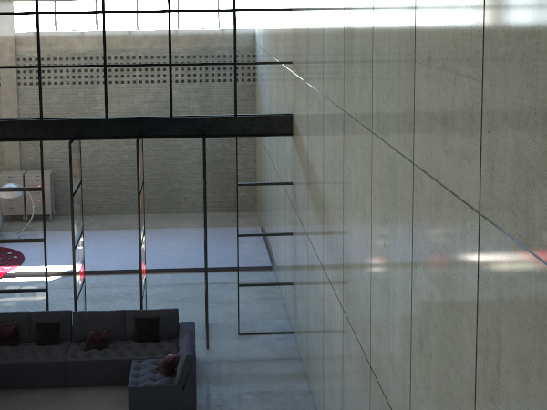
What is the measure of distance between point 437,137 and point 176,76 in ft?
26.9

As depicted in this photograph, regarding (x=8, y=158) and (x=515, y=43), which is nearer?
(x=515, y=43)

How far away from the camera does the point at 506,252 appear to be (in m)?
4.44

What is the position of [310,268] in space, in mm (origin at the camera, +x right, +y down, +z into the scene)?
(528, 899, 11971)

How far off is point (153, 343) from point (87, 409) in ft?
4.99

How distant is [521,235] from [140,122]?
975 centimetres

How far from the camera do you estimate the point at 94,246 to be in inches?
737

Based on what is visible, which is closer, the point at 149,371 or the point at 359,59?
the point at 359,59

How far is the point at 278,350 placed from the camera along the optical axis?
13767mm

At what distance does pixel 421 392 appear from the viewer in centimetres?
630

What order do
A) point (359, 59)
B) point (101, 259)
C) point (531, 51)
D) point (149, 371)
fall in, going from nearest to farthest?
point (531, 51) < point (359, 59) < point (149, 371) < point (101, 259)

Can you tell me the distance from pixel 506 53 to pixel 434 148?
4.71 feet

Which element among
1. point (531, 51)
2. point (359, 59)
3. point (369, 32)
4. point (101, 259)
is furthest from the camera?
point (101, 259)

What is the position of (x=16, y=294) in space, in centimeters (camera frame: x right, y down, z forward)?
(-438, 152, 1377)

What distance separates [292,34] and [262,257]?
386 cm

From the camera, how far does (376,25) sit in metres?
7.13

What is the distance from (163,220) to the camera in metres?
21.1

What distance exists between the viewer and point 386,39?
6.79 meters

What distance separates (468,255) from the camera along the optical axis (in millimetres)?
5059

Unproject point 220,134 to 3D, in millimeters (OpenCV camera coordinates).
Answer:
(-894, -1183, 13402)

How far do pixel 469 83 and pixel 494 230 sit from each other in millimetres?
888

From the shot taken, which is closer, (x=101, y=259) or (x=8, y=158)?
(x=8, y=158)

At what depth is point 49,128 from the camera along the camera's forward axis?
13.1m
